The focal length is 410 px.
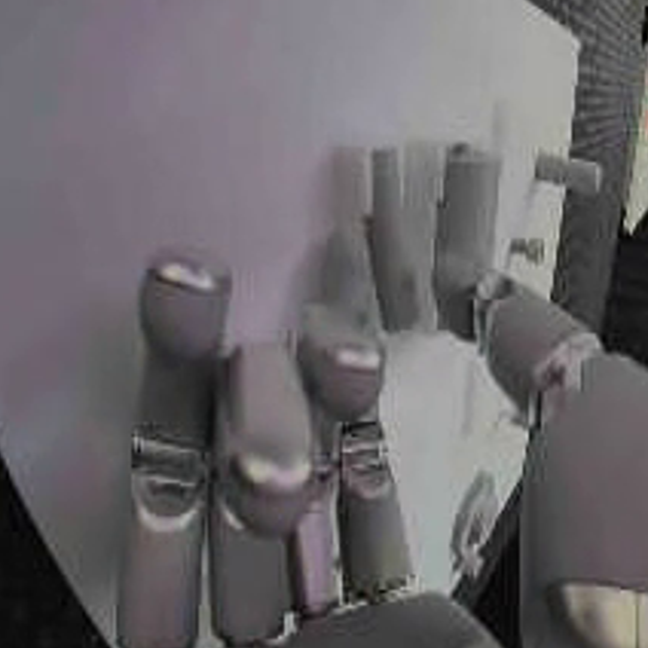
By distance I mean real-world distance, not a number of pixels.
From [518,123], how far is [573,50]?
0.124 metres

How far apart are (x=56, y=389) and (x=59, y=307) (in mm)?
15

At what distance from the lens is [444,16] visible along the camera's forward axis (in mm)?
149

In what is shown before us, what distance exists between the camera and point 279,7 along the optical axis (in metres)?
0.103

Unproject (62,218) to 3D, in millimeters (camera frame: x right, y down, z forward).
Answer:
(-58, -19, 82)

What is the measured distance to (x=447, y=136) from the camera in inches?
6.62

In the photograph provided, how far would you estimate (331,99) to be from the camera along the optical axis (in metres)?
0.124

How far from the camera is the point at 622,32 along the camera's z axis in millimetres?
358

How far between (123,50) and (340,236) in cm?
8.3

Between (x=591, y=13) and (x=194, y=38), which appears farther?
(x=591, y=13)

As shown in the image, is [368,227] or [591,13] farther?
[591,13]

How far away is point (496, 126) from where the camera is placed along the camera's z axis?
7.72 inches

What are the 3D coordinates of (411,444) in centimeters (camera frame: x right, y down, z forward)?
(4.5, 5.1, 20.7)

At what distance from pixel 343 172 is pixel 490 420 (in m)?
0.216

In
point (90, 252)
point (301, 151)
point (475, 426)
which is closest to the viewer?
point (90, 252)

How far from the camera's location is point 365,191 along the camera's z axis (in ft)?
0.470

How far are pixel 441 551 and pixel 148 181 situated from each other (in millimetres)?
278

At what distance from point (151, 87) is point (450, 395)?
0.645 ft

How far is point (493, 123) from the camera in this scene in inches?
7.59

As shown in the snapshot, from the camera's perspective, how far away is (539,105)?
0.749 ft

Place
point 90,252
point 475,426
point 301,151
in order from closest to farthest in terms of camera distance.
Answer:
point 90,252 < point 301,151 < point 475,426

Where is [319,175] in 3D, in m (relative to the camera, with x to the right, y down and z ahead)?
(-0.002, -0.037, 0.128)
